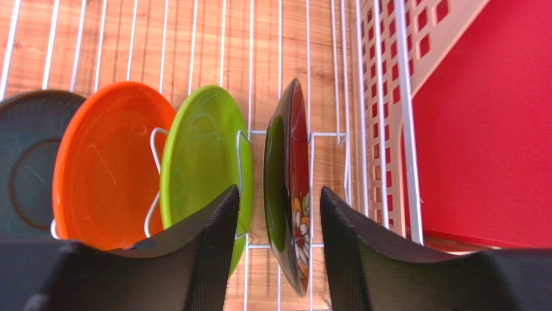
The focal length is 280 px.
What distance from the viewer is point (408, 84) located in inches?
8.35

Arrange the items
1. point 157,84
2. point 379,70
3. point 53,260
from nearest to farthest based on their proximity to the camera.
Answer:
point 53,260, point 379,70, point 157,84

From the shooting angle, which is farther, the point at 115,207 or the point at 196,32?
the point at 196,32

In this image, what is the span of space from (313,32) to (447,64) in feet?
0.581

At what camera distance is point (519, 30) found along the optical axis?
0.142m

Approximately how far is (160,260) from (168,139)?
108 millimetres

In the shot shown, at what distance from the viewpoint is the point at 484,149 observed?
0.169m

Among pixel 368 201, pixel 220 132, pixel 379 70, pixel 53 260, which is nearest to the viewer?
pixel 53 260

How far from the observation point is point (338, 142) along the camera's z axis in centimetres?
30.9

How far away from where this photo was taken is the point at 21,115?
18.4 centimetres

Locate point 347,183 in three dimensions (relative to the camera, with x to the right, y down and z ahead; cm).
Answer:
(7.8, 3.0, 30.3)

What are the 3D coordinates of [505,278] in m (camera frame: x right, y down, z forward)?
(0.026, 0.014, 0.031)

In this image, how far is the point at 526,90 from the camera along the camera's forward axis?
141 mm

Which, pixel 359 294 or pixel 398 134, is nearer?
pixel 359 294

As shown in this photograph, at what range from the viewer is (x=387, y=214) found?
23.9cm

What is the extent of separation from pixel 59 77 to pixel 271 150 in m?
0.268

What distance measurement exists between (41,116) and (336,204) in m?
0.210

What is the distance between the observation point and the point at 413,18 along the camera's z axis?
21.3 centimetres

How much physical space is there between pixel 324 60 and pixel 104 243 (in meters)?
0.277

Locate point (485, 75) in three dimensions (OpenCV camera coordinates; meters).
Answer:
(0.125, -0.048, 0.164)

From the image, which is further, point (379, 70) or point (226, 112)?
point (379, 70)

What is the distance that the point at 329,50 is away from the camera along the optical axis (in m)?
0.329

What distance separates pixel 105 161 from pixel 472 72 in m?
0.238
